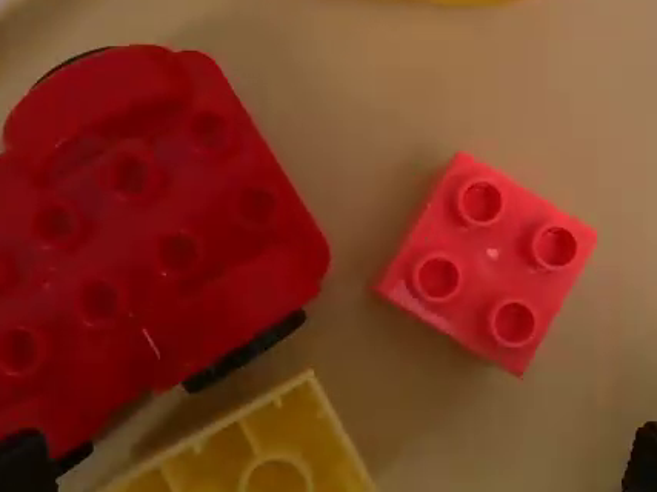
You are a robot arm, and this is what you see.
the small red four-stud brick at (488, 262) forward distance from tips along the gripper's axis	0.03m.
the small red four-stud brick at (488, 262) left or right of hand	Right.
